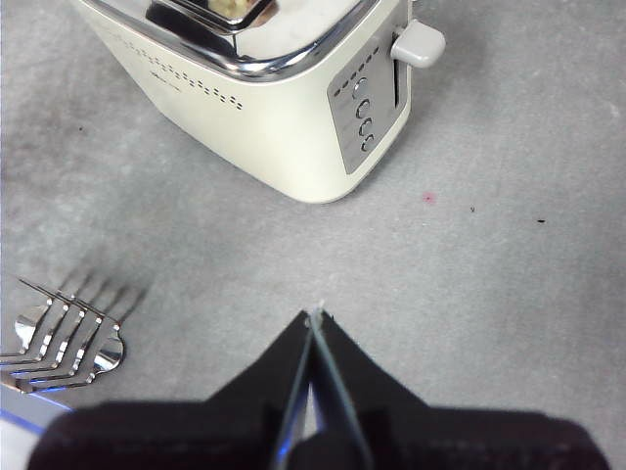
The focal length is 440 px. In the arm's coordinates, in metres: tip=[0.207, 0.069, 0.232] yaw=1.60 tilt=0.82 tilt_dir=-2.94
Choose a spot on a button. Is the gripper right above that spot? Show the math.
Button: at (359, 90)
Going straight down, the gripper lands at: (369, 390)
Error right in the image ≈ 0.009 m (as if seen from straight overhead; perspective puts the point's pixel left of the landing spot)
Error up in the image ≈ 0.172 m
Image right, in the arm's axes = (cos(yaw), sin(yaw)) = (cos(1.60), sin(1.60)) = (-0.029, 1.000)
Image up, in the arm's axes = (-sin(yaw), cos(yaw)) = (-1.000, -0.029)
Move = error right * image right + error up * image up = 0.009 * (-0.029, 1.000) + 0.172 * (-1.000, -0.029) = (-0.172, 0.004) m
Goal = tip + move = (0.207, 0.069) + (-0.172, 0.004) = (0.035, 0.073) m
Length of the move = sqrt((-0.172)^2 + 0.004^2) = 0.172 m
Lined up (within 0.02 m)? 0.172 >= 0.02, so no
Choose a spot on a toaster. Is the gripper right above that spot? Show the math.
Toaster: at (291, 88)
Going straight down, the gripper lands at: (369, 390)
Error right in the image ≈ -0.027 m
Error up in the image ≈ 0.145 m
Image right, in the arm's axes = (cos(yaw), sin(yaw)) = (cos(1.60), sin(1.60)) = (-0.029, 1.000)
Image up, in the arm's axes = (-sin(yaw), cos(yaw)) = (-1.000, -0.029)
Move = error right * image right + error up * image up = -0.027 * (-0.029, 1.000) + 0.145 * (-1.000, -0.029) = (-0.144, -0.031) m
Goal = tip + move = (0.207, 0.069) + (-0.144, -0.031) = (0.063, 0.038) m
Length of the move = sqrt((-0.144)^2 + (-0.031)^2) = 0.147 m
Lined up (within 0.02 m)? 0.147 >= 0.02, so no
